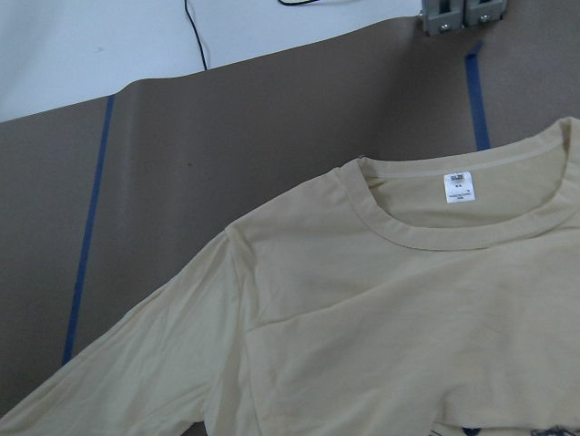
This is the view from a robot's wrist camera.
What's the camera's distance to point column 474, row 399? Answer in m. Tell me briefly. The distance from the camera to point column 474, row 399 is 0.286 meters.
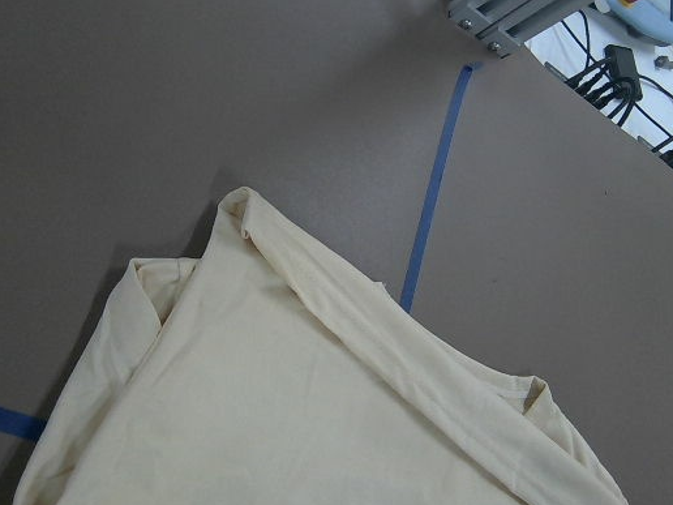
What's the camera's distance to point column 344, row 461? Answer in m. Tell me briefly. The distance from the camera to point column 344, row 461 is 0.364 meters.
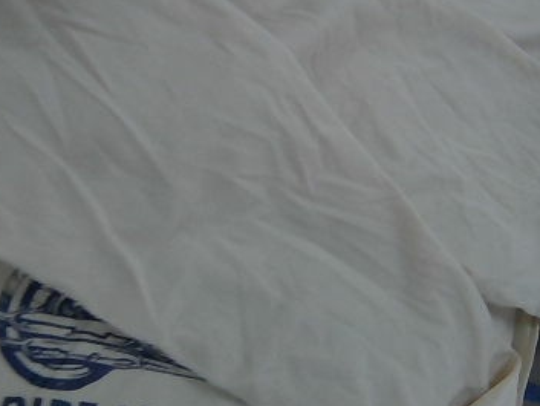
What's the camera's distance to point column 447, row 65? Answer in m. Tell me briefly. The distance from the camera to point column 447, row 65 is 0.356 meters.
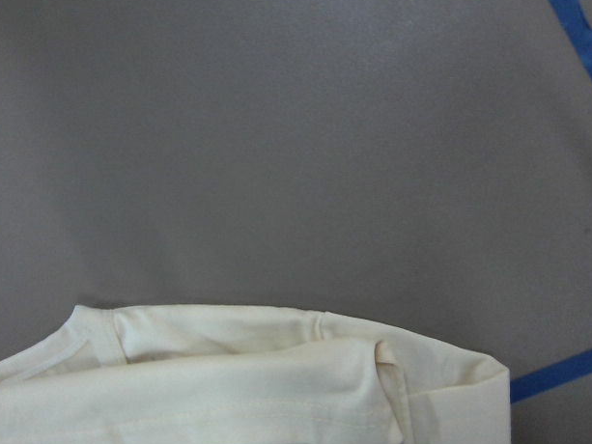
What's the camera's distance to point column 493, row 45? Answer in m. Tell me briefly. The distance from the camera to point column 493, row 45 is 0.196 meters.
